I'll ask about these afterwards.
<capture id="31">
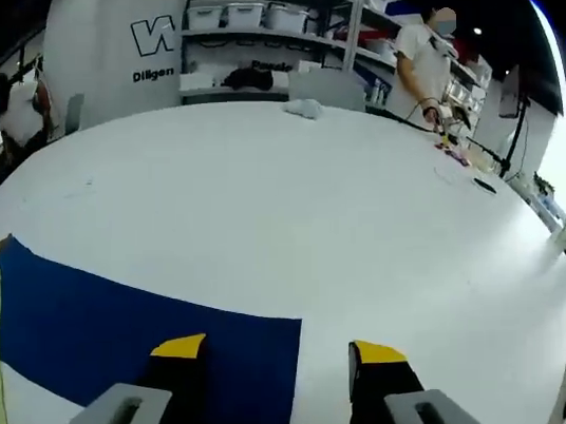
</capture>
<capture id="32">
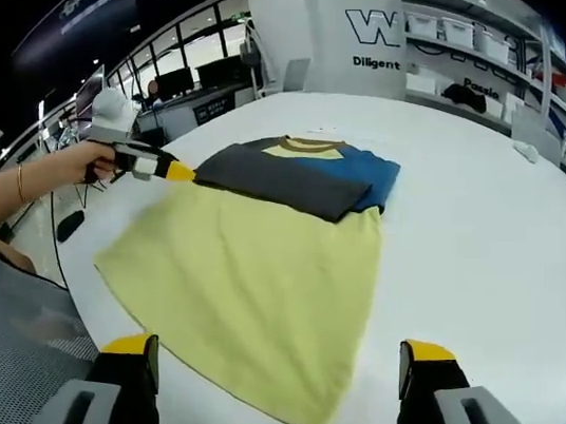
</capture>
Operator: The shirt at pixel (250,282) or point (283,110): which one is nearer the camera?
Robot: The shirt at pixel (250,282).
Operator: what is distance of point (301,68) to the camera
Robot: 1.861 metres.
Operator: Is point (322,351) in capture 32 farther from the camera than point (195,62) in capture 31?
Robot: No.
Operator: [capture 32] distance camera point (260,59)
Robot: 2.111 metres.
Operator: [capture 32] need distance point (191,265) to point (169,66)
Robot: 5.003 metres.
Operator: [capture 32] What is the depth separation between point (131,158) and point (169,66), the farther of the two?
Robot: 3.191 metres.
